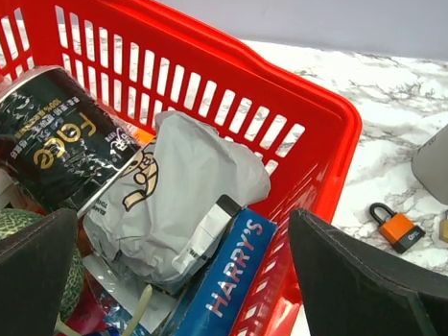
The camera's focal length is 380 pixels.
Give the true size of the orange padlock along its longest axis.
7.3 centimetres
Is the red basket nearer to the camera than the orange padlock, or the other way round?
the red basket
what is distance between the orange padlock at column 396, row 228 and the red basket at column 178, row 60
37.1 centimetres
